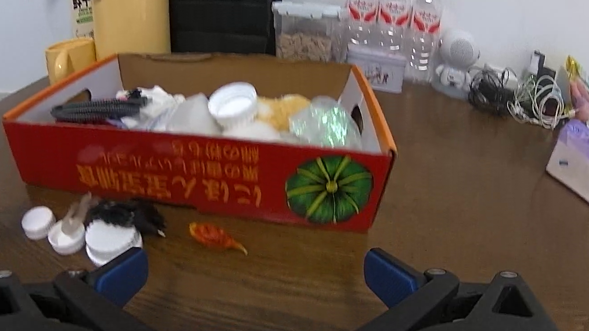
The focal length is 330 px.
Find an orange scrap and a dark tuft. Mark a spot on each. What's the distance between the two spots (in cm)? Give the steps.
Orange scrap: at (214, 235), depth ≈ 22.2 cm
Dark tuft: at (126, 213), depth ≈ 21.9 cm
Offset across the image ≈ 6.3 cm
Depth offset = 22.2 − 21.9 = 0.3 cm
Distance = √(offset across the image² + depth offset²) = √(6.3² + 0.3²) = 6.3 cm
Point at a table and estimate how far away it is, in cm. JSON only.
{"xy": [457, 206], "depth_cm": 27.3}
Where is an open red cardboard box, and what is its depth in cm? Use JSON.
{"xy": [211, 171], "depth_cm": 22.8}
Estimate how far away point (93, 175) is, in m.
0.251
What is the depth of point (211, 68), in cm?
42.1
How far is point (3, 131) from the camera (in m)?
0.379
